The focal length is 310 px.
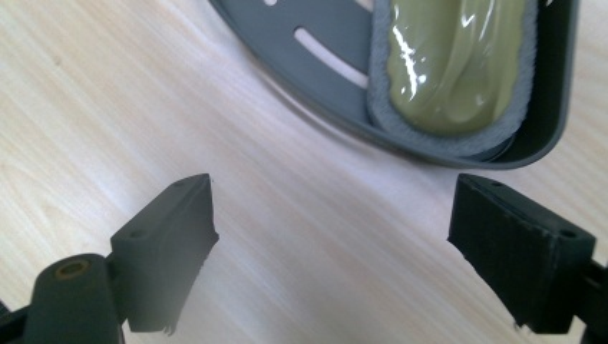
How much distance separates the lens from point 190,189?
0.279 ft

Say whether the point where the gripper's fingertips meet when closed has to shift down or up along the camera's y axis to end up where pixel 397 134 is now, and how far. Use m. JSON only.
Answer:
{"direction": "up", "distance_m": 0.026}

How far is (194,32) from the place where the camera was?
0.20m

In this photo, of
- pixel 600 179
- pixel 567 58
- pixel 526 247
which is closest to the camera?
pixel 526 247

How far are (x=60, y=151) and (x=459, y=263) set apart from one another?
26.6 centimetres

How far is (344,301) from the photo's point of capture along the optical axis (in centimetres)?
19.0

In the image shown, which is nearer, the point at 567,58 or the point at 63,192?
the point at 567,58

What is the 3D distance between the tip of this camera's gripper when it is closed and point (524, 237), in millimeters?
60

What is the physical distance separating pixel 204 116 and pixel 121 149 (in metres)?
0.06

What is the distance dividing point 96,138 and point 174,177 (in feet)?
0.20

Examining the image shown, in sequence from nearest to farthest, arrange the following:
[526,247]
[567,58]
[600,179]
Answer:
1. [526,247]
2. [567,58]
3. [600,179]

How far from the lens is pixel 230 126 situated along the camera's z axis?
196 mm

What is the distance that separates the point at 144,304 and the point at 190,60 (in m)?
0.17

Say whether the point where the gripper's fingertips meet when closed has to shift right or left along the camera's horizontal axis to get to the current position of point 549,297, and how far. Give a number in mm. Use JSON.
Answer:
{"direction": "right", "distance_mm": 42}

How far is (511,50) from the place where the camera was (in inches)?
5.72

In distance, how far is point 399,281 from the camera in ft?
0.61

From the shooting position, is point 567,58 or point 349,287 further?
point 349,287

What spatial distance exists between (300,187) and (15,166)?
198 mm

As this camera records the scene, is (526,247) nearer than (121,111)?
Yes

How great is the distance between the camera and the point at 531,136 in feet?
0.51

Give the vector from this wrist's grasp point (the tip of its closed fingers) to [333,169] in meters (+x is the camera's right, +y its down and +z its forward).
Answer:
(0.009, -0.008, 0.077)

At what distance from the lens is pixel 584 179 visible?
175mm

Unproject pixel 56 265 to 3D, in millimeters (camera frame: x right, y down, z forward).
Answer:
(-49, 19, 62)

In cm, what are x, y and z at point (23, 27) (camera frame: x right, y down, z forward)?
(-19.0, -9.8, 21.1)

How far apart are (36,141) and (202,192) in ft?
0.65

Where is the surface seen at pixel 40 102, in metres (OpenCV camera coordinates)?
(-0.179, -0.047, 0.210)

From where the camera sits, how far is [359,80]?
0.19 metres
